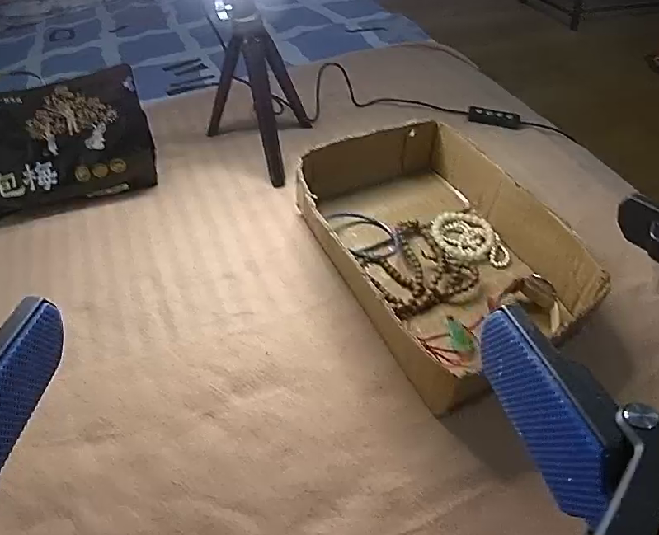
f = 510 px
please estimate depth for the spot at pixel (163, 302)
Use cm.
About 42.5 centimetres

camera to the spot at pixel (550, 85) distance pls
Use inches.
About 54.5 inches

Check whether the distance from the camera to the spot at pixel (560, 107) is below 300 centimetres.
Yes

